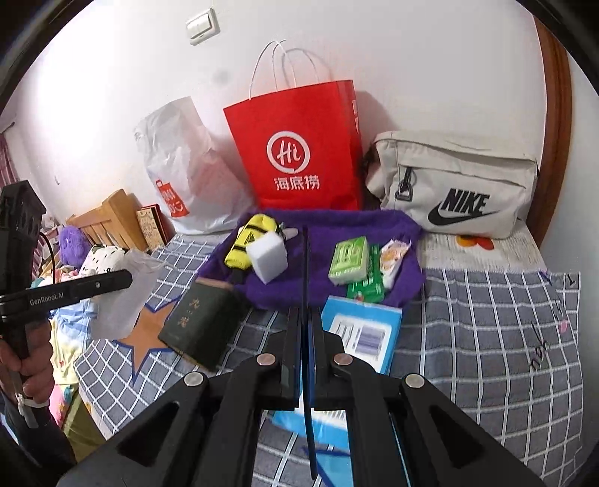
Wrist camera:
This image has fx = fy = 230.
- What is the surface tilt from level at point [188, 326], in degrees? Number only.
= 0
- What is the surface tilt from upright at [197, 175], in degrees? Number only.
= 2
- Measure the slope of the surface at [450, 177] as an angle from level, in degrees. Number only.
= 62
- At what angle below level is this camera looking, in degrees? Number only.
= 39
